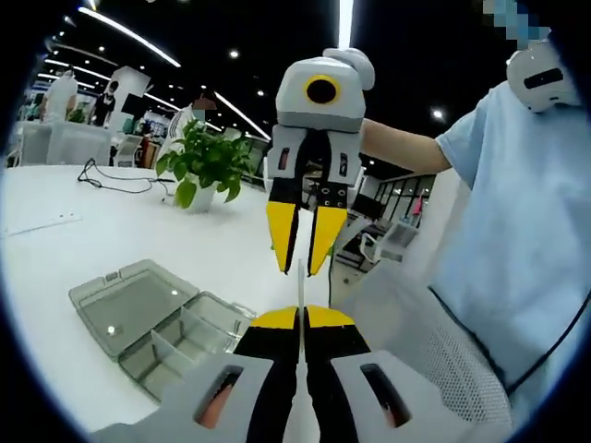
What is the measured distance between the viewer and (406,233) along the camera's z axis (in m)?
2.131

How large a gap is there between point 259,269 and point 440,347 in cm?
39.3

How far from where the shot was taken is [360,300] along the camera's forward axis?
33.6 cm

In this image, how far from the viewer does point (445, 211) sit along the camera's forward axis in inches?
73.62

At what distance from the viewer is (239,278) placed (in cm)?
36.8

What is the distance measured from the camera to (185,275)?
0.292m

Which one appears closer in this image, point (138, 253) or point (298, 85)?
point (298, 85)

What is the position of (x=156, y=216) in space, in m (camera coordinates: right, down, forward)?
(-0.406, -0.010, 0.441)

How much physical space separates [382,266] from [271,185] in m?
0.300

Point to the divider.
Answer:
(301, 281)

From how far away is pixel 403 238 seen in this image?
2.152 m

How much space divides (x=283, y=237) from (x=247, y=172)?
598mm

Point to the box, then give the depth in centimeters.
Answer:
[175,340], 16.1 centimeters

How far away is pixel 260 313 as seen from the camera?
0.291 m

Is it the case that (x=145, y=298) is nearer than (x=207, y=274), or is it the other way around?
(x=145, y=298)

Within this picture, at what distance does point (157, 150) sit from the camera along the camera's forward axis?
3112mm

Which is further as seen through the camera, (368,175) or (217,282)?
(368,175)

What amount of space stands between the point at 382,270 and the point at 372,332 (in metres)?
0.127

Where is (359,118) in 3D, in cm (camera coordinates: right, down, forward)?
(5.1, -8.7, 14.5)
